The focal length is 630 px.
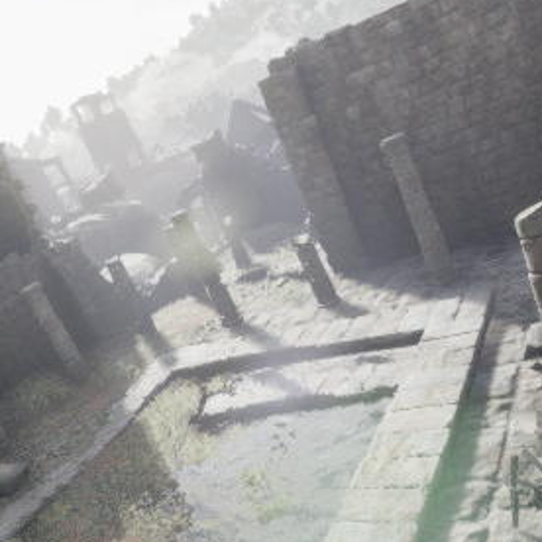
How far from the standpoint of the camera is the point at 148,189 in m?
54.6

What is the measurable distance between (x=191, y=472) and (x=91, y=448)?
353 centimetres

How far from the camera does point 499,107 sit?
1708 cm

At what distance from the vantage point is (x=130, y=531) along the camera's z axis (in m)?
11.5

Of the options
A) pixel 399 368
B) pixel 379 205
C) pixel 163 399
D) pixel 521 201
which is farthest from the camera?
pixel 379 205

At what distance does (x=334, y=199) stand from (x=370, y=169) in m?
1.38

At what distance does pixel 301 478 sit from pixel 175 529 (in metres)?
2.46

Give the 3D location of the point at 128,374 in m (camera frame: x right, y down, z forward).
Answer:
(-4.26, 3.07, 18.25)

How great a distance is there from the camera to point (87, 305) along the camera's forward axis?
22189mm

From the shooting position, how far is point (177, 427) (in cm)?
1513

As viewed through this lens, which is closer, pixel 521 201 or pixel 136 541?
pixel 136 541

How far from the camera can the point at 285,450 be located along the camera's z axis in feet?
40.3

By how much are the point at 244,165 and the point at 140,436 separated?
1929 centimetres

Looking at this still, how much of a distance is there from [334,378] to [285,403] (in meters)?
1.28

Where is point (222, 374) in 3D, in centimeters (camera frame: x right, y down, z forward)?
(-134, 280, 1676)

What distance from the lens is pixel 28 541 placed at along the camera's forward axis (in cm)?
1224

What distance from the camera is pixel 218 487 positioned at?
11.7m

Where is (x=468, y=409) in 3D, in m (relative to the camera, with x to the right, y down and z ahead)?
(3.27, 2.34, 10.63)

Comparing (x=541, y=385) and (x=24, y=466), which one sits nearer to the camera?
(x=541, y=385)

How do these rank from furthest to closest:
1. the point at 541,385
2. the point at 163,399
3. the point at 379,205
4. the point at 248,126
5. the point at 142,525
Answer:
the point at 248,126, the point at 379,205, the point at 163,399, the point at 142,525, the point at 541,385

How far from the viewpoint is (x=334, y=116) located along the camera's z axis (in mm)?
18881

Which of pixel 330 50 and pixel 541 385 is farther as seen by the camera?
pixel 330 50

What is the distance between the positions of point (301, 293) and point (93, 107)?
46437 mm
